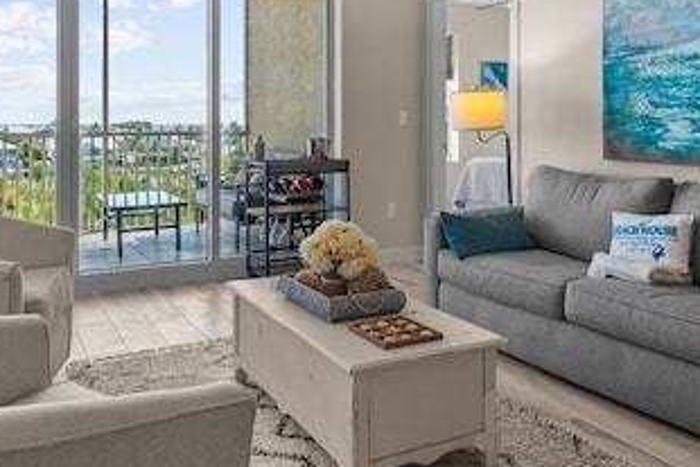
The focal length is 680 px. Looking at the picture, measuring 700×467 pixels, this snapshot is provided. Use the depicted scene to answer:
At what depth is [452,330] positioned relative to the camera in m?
2.30

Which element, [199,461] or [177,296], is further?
[177,296]

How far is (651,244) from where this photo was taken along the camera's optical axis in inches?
119

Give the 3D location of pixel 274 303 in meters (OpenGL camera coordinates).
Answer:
(-0.29, -0.25, -2.61)

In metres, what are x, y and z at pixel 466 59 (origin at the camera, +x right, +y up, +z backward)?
(1.28, 1.95, -7.40)

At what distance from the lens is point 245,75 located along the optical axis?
497 centimetres

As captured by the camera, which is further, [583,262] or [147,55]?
[147,55]

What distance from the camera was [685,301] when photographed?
2.61 metres

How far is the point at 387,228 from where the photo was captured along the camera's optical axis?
5.56 m

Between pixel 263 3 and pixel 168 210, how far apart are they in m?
1.73

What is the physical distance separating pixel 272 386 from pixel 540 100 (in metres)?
2.68

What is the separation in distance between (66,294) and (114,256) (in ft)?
6.25

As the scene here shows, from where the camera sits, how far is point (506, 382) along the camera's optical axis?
310cm

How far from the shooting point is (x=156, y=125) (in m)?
4.72

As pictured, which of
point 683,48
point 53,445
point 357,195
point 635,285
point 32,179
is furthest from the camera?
point 357,195

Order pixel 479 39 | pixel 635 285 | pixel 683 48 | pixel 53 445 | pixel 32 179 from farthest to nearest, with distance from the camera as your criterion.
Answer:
pixel 479 39
pixel 32 179
pixel 683 48
pixel 635 285
pixel 53 445

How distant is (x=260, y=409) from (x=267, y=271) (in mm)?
2168

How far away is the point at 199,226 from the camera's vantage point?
5006 millimetres

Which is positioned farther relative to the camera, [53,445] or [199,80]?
[199,80]

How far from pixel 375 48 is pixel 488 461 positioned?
12.2 feet

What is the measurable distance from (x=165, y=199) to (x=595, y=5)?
10.3ft

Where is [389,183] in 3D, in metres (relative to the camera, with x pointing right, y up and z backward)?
(0.31, 0.42, -5.52)

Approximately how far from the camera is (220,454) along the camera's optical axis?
1009 millimetres
